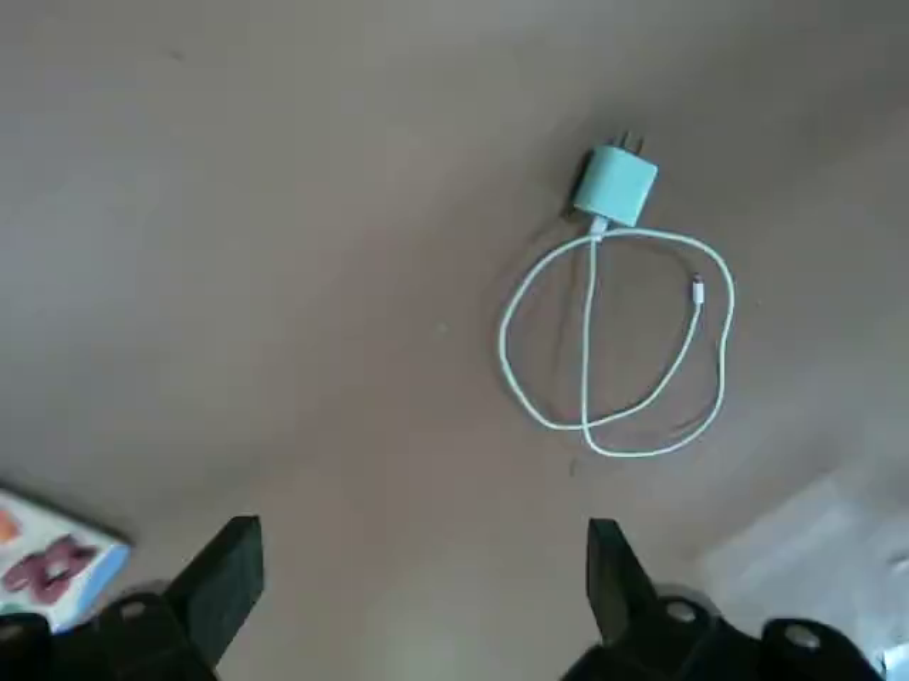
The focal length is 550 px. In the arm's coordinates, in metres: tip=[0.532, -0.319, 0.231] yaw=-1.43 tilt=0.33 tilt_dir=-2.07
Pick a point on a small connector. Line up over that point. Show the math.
Small connector: at (617, 180)
Going straight down, the gripper lands at: (356, 316)
Gap right in the image ≈ 0.172 m
Gap up in the image ≈ 0.086 m
Image right, in the arm's axes = (cos(yaw), sin(yaw)) = (cos(-1.43), sin(-1.43)) = (0.140, -0.990)
Image up, in the arm's axes = (-sin(yaw), cos(yaw)) = (0.990, 0.140)
Move = gap right · image right + gap up · image up = 0.172 · (0.140, -0.990) + 0.086 · (0.990, 0.140) = (0.109, -0.158) m
Target = tip + move = (0.532, -0.319) + (0.109, -0.158) = (0.641, -0.477) m
Length of the move = √(0.109² + (-0.158)²) = 0.192 m
Already lined up (within 0.02 m)? 0.192 ≥ 0.02, so no
